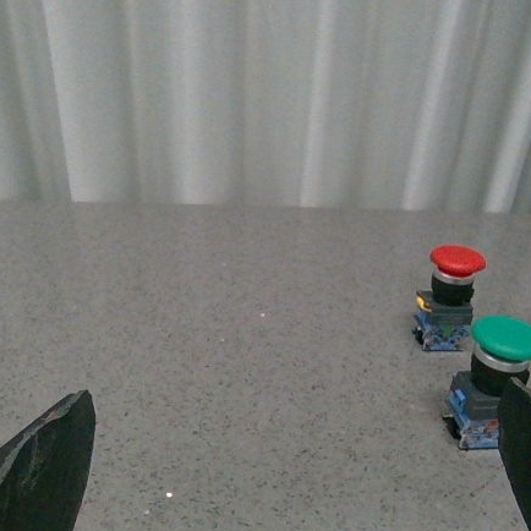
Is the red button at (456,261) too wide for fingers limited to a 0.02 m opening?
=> Yes
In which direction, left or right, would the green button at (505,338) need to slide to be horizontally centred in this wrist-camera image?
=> Left
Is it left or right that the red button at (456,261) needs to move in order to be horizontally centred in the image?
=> Left
